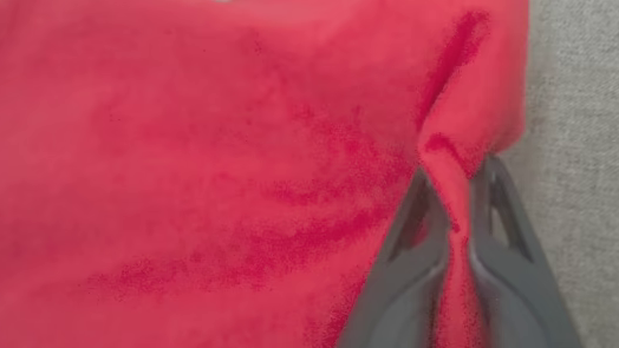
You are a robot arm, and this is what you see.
please estimate depth for pixel 608,97
(1) 14.1 centimeters
(2) 30.1 centimeters
(1)
please estimate depth for pixel 117,73
(1) 15.9 centimeters
(2) 30.5 centimeters
(1)
please estimate depth for pixel 188,45
(1) 14.9 centimeters
(2) 26.3 centimeters
(1)
please estimate depth for pixel 543,201
(1) 8.1 centimeters
(2) 13.0 centimeters
(3) 20.9 centimeters
(2)
please estimate depth for pixel 26,143
(1) 16.0 centimeters
(2) 25.0 centimeters
(1)
please estimate depth for pixel 135,65
(1) 15.7 centimeters
(2) 10.6 centimeters
(1)
Give an estimate of the distance between pixel 26,143 and pixel 543,201.
(1) 12.4 centimeters
(2) 8.5 centimeters
(3) 4.0 centimeters
(4) 5.8 centimeters
(1)
